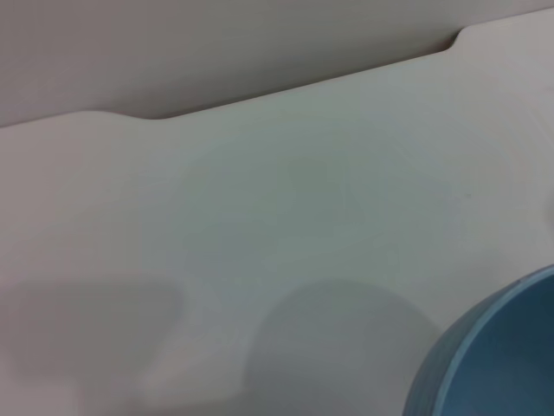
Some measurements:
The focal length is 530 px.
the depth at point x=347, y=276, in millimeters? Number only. 350
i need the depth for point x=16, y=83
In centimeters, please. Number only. 36.4
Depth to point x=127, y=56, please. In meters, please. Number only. 0.378
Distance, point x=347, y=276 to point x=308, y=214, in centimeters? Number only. 5.1
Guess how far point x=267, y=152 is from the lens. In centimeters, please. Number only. 39.4
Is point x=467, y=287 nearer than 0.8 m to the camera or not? yes
